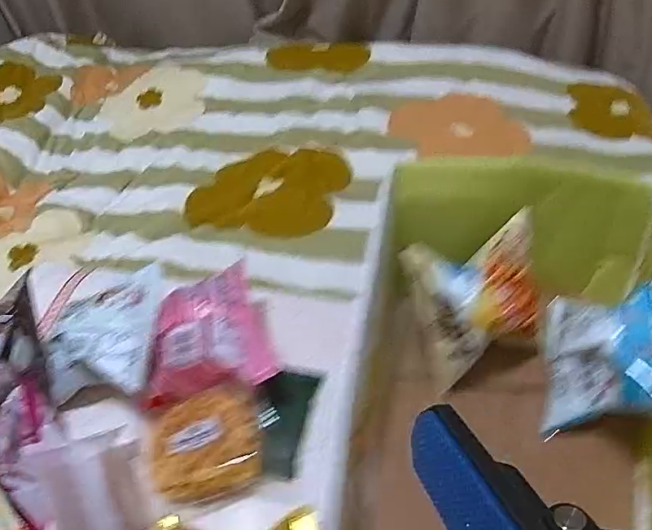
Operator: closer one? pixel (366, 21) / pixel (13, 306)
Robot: pixel (13, 306)
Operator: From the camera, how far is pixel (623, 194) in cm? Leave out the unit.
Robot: 35.2
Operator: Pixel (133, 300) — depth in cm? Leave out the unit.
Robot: 34.9
